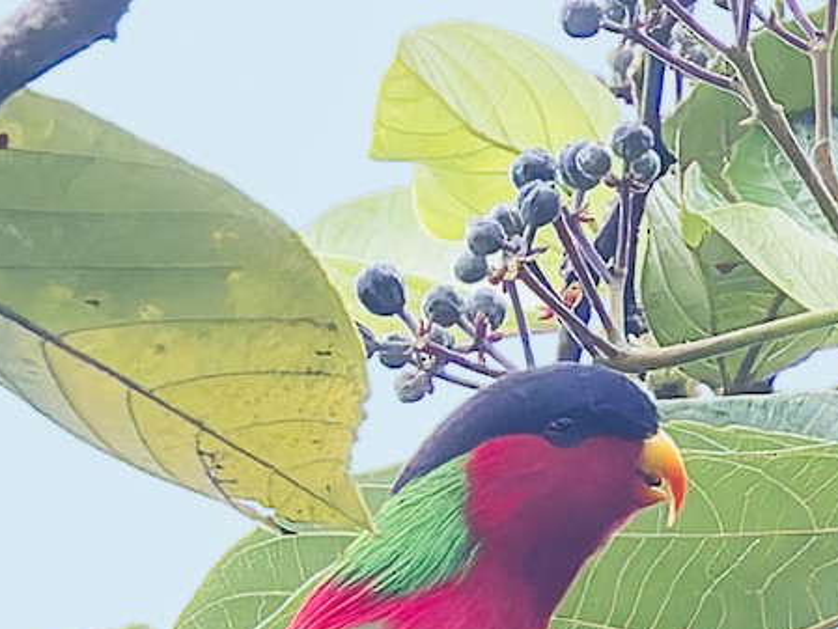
How far are the spot at (684, 284) and the berry cluster seen at (516, 262) from each other? Roughly is fine. Reply in plain English.
I'd say 0.04 m.
Is it the case that the spot at (213, 409) is closer to the camera than the spot at (532, 86)? Answer yes or no.
Yes.
Say the depth of the berry cluster seen at (516, 262). Roughly is fine. Reply in plain English.
Somewhere near 0.57 m.
Looking at this photo, is the spot at (75, 10) farther from the camera than the spot at (684, 284)? Answer yes or no.
No.
Distance between the spot at (213, 409) and the spot at (75, 10) please
Roughly is fine. Reply in plain English.
Best guess: 0.08 m.
